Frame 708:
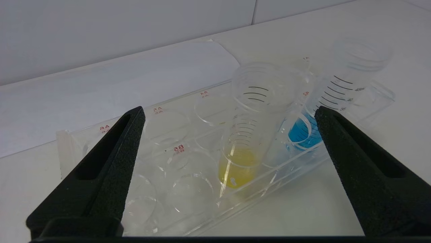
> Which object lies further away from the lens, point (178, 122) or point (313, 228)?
Point (178, 122).
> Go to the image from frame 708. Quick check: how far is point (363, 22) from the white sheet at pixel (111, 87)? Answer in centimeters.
About 48.2 cm.
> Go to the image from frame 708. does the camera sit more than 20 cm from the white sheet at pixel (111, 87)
Yes.
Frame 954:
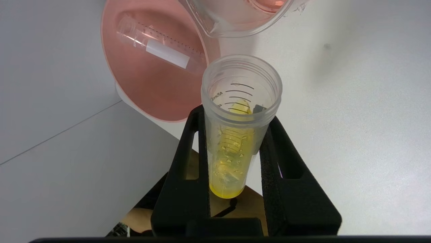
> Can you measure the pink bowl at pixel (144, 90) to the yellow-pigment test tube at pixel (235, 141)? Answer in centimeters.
About 22.5 cm.
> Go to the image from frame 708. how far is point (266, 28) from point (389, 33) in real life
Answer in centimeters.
About 24.0 cm.
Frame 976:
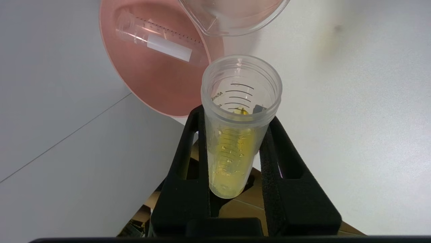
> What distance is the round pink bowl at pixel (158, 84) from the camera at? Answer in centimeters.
About 29.7 cm.
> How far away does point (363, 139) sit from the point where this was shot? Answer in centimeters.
About 24.4 cm.
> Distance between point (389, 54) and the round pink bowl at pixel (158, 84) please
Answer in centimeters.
About 25.3 cm.
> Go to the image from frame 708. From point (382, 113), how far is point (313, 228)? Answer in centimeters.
About 18.5 cm.
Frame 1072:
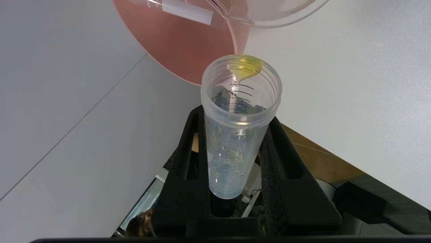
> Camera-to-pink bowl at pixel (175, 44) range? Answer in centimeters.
About 27.5 cm.
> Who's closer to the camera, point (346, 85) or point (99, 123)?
Point (346, 85).
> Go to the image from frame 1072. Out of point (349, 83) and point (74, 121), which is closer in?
Point (349, 83).
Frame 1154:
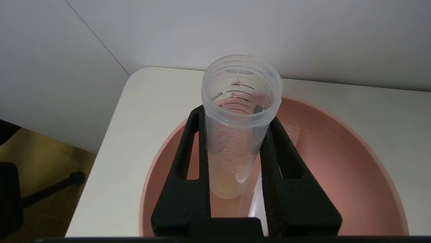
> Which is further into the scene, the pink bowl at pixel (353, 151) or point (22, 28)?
Point (22, 28).
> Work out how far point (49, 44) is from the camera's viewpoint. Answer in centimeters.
About 24.9 cm.
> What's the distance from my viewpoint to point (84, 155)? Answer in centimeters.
About 110.7 cm.
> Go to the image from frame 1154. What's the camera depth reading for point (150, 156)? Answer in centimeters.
About 23.0 cm.
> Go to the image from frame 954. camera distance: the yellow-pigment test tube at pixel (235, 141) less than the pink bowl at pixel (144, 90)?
Yes.
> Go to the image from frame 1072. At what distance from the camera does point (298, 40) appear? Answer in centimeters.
About 22.8 cm.
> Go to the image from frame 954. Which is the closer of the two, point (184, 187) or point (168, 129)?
Point (184, 187).
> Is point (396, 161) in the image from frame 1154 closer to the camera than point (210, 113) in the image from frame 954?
No.
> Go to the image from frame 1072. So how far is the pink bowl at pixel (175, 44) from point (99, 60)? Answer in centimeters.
About 14.0 cm.
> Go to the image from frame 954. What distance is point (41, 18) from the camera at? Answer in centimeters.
About 24.8 cm.
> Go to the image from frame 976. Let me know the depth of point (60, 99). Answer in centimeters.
About 31.6 cm.
